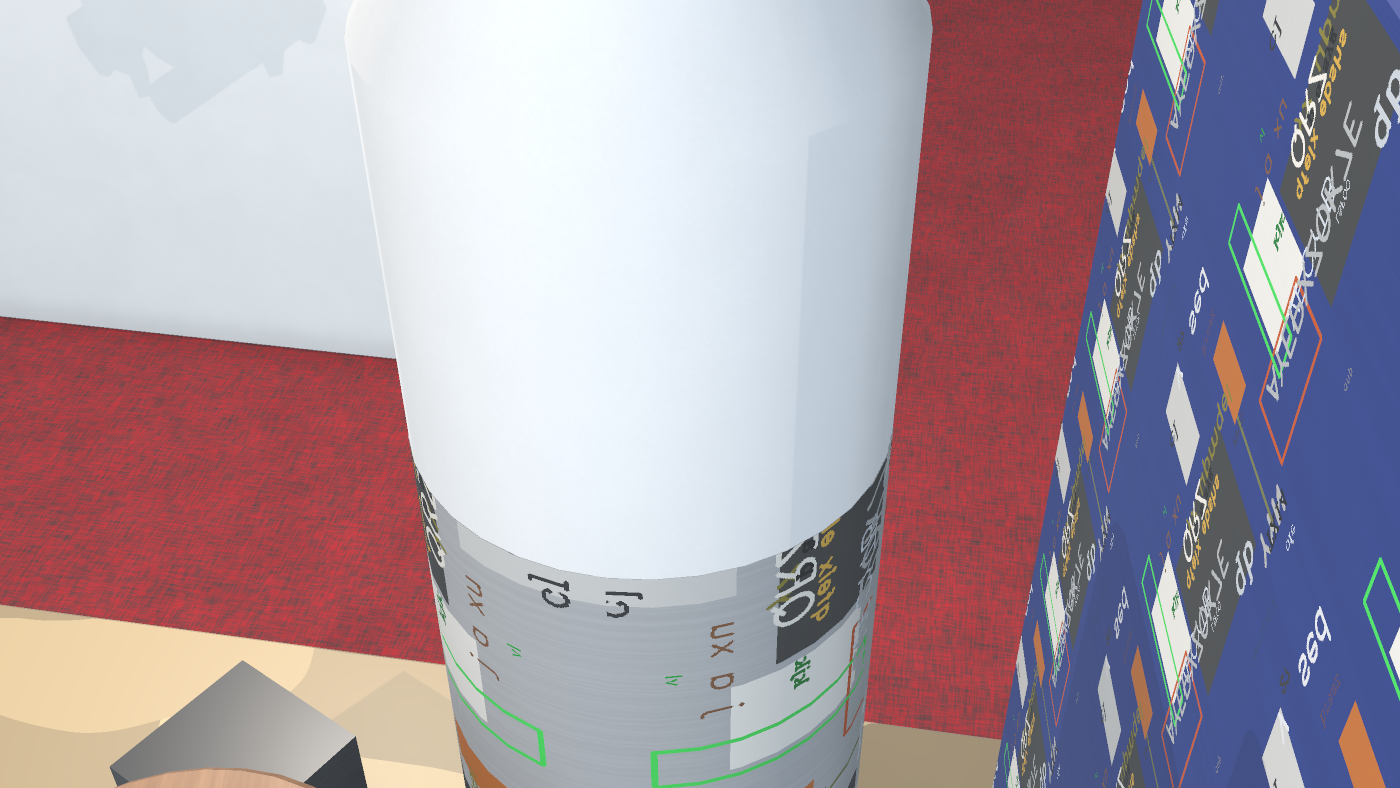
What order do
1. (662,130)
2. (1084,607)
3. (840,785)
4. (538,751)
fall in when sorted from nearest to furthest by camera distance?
(662,130)
(1084,607)
(538,751)
(840,785)

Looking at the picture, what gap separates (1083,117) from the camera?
1.921 meters

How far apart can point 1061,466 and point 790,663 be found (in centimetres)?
6.1

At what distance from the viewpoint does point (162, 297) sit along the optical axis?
1543 millimetres

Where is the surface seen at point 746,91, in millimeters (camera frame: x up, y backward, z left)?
(39, -200, -6)

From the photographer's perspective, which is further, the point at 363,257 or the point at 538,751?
the point at 363,257

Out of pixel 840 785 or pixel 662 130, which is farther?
pixel 840 785

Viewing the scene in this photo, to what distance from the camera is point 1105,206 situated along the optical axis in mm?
251

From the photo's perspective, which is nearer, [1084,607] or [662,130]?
[662,130]

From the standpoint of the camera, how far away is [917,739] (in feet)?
1.362

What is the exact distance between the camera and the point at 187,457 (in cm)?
143.2

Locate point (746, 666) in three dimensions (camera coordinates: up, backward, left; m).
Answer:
(-0.047, -0.266, -0.008)

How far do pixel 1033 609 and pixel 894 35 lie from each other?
5.35 inches

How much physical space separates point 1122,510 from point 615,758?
10.3 centimetres

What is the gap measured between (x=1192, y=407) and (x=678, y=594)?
91 millimetres

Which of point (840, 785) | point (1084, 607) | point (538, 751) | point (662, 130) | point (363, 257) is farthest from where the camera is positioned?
point (363, 257)

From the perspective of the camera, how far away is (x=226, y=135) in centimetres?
140.5

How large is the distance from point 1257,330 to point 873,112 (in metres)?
0.064

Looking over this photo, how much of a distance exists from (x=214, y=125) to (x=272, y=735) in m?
1.136

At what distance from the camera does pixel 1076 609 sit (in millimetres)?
264

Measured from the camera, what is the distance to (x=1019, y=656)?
32.0 cm

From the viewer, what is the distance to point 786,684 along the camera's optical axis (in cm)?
27.5

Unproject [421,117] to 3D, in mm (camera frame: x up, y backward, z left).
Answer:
(37, -207, 37)
